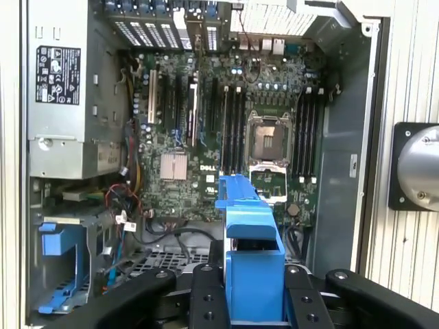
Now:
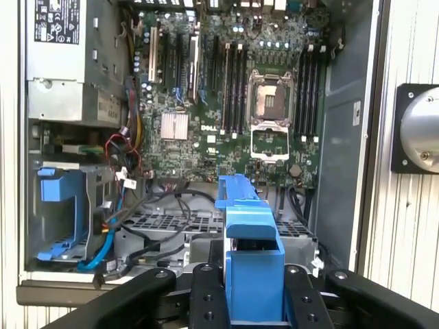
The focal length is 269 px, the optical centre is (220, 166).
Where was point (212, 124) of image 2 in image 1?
[211, 164]
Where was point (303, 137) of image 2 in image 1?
[301, 178]
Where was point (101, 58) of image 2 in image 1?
[101, 111]
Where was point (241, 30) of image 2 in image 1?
[240, 72]
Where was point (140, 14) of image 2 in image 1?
[140, 56]
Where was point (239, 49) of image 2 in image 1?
[238, 91]
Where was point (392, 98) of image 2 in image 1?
[389, 135]
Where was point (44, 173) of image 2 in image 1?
[45, 228]
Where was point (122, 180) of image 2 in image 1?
[122, 224]
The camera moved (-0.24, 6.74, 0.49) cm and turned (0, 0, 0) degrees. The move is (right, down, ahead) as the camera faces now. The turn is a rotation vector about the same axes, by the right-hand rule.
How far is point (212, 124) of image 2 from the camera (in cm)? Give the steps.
Same point in image 1: (211, 164)
Lens distortion: small
Corrected for the turn = (211, 164) rotated by (0, 0, 0) degrees = (211, 164)
Disparity in y = 164 - 124 = 40 px
Pixels from centre = 164 - 166 = -2 px
Depth = (focal length * move down - pixels from centre * move ahead) / disparity = (269 * 6.74 - (-2) * 0.49) / 40 = (1813.06 - (-0.98)) / 40 = 1814.04 / 40 = 45.4 cm
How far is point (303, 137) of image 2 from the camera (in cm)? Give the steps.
Same point in image 1: (301, 178)
Lens distortion: small
Corrected for the turn = (301, 178) rotated by (0, 0, 0) degrees = (301, 178)
Disparity in y = 178 - 137 = 41 px
Pixels from centre = 178 - 166 = 12 px
Depth = (focal length * move down - pixels from centre * move ahead) / disparity = (269 * 6.74 - 12 * 0.49) / 41 = (1813.06 - 5.88) / 41 = 1807.18 / 41 = 44.1 cm
